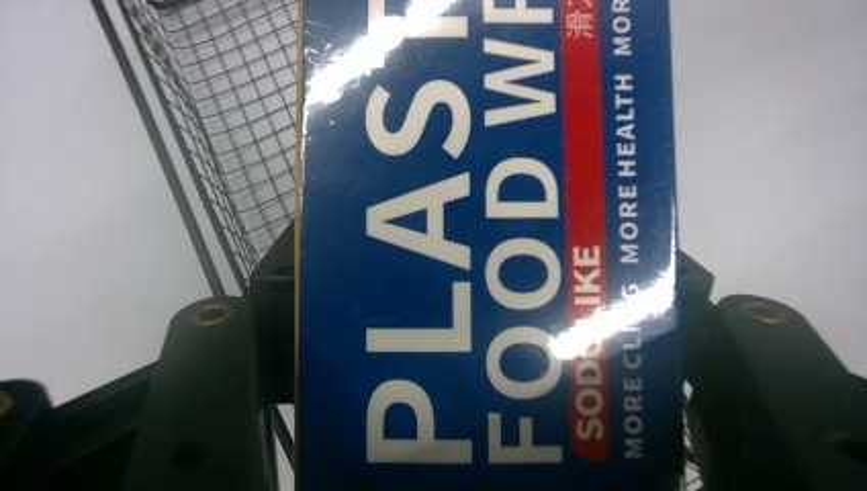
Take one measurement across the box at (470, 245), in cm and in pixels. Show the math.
Actual size: about 5.9 cm
Opposite edges: (301, 245), (675, 245)
Size in the image = 675 - 301 = 374 px
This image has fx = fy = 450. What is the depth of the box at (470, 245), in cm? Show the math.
Depth = focal length * actual size / size in the image = 450 * 5.9 / 374 = 7.1 cm
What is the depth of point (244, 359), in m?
0.065
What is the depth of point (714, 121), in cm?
29.2
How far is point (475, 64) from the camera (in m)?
0.071
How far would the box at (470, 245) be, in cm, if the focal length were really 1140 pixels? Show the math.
Depth = focal length * actual size / size in the image = 1140 * 5.9 / 374 = 18.0 cm
